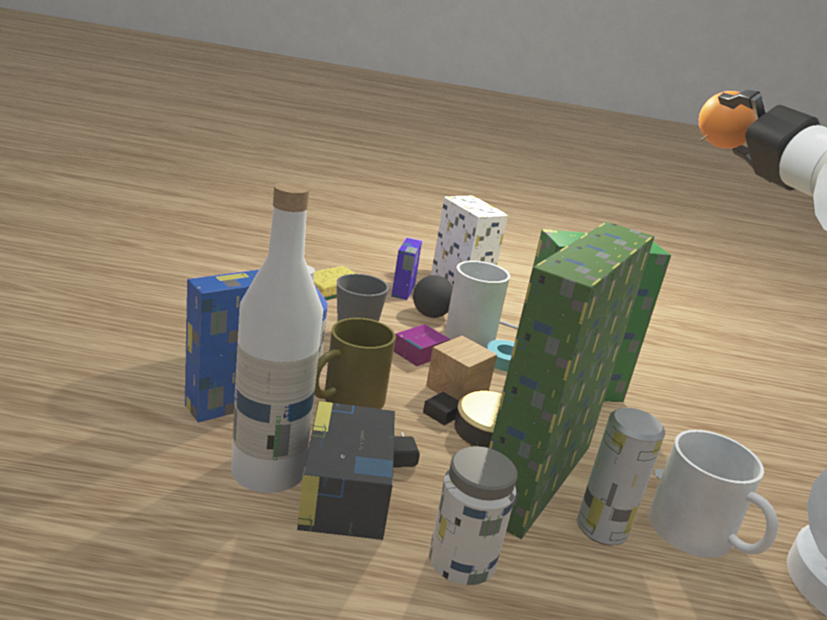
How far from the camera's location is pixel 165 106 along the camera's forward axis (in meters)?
2.191

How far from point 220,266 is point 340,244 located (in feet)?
0.845

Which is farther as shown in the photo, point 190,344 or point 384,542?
point 190,344

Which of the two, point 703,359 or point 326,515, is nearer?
point 326,515

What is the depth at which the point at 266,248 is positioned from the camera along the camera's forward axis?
1288mm

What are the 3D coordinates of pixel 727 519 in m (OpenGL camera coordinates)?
(0.307, -0.205, -0.705)

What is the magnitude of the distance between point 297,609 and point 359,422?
0.195m

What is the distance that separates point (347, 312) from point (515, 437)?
1.243 feet

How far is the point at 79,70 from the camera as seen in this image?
8.185ft

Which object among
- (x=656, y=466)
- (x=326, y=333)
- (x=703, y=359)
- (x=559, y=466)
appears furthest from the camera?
(x=703, y=359)

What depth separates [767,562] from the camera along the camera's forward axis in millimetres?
732

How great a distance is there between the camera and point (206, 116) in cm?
214.8

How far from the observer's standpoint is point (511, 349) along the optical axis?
104.5 cm

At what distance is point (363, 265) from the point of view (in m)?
1.283

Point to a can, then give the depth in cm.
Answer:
(620, 475), 68.0 cm

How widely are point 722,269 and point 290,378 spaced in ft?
3.991

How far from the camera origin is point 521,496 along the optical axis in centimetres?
69.2

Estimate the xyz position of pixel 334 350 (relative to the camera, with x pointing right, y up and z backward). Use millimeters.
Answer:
(-90, -47, -827)
